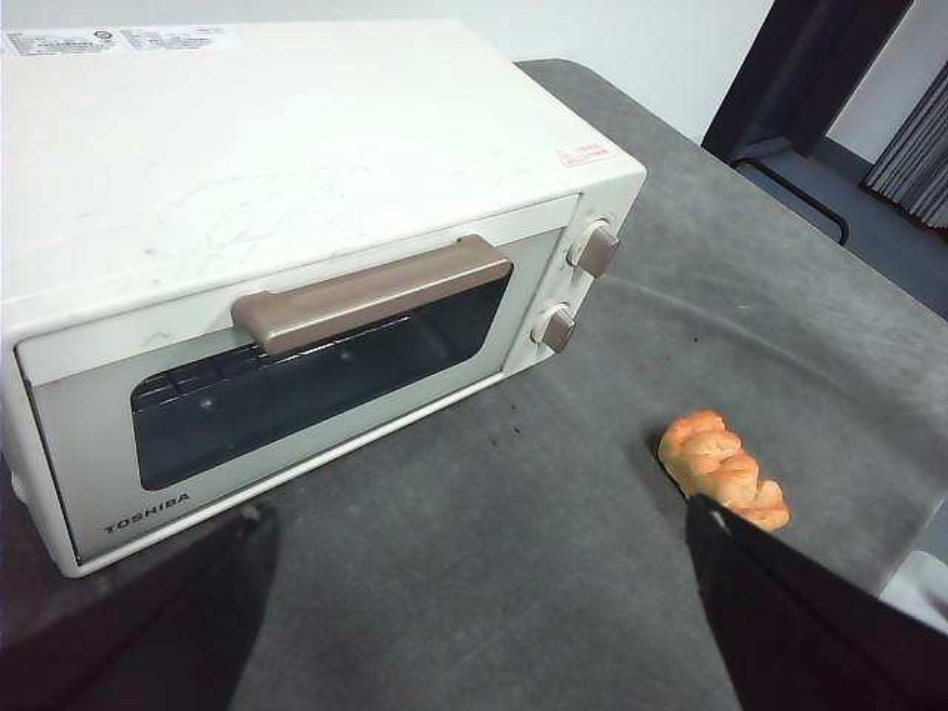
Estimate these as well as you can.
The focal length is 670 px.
The lumpy golden bread sits 0.41 meters from the gripper's fingertips.
The gap between the jaw tips and the beige handle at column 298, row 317 is about 0.17 meters.
